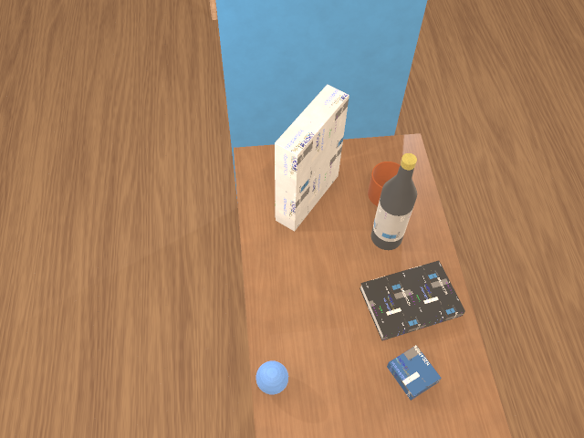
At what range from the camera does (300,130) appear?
1.23m

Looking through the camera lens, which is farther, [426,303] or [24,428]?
[24,428]

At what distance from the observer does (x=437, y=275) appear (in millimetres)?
1354

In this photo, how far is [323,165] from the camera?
4.522ft

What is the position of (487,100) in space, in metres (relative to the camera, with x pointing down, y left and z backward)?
(-0.507, -0.840, -2.545)

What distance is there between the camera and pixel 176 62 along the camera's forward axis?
8.658ft

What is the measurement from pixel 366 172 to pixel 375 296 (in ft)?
1.21

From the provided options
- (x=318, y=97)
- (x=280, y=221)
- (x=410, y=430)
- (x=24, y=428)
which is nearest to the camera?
(x=410, y=430)

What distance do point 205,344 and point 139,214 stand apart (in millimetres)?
577

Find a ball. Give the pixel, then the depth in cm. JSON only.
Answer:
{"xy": [272, 377], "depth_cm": 117.9}

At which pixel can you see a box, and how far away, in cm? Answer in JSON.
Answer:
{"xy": [413, 372], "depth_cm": 122.4}

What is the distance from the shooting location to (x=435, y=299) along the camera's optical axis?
132.0cm

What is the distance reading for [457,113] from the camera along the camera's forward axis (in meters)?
2.50

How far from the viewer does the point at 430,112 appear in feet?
8.21

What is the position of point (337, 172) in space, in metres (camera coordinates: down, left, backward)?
(-0.119, -0.115, -1.506)

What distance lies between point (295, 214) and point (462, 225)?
1031mm

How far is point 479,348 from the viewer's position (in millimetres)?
1288

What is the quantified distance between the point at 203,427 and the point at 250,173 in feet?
2.64

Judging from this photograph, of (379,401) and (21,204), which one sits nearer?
(379,401)
